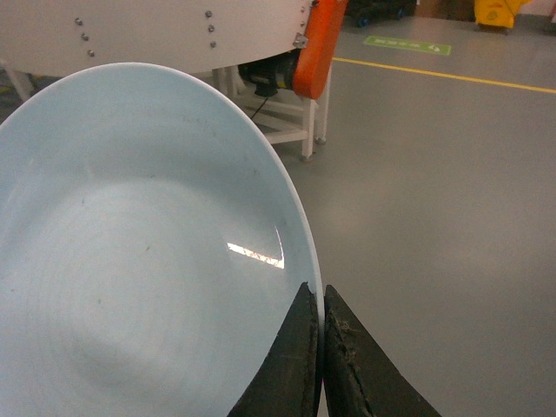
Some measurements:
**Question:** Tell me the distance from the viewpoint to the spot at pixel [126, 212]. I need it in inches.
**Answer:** About 6 inches

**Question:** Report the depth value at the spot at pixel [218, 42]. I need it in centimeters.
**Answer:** About 114 centimeters

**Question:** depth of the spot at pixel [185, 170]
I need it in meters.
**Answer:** About 0.14 meters

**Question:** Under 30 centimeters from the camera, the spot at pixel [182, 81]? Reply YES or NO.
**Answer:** YES

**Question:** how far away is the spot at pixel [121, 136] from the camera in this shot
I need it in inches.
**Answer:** About 6 inches

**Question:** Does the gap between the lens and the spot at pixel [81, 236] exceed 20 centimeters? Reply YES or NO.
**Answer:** NO

